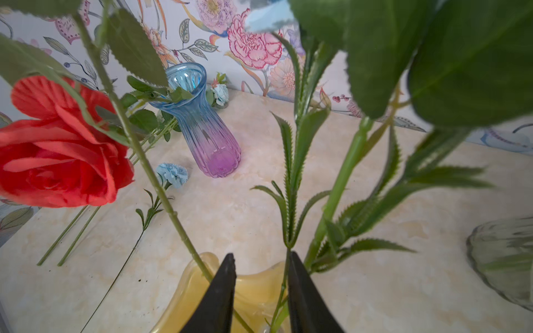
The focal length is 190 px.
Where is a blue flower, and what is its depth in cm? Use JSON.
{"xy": [173, 172], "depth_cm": 42.6}
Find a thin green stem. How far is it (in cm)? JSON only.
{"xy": [71, 247], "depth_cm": 42.5}
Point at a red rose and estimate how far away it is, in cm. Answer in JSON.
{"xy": [65, 167], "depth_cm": 11.7}
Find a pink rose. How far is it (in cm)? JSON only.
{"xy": [256, 47], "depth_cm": 46.1}
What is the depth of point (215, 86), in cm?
55.0
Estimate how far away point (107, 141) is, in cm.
12.0
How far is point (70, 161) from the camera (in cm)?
11.6
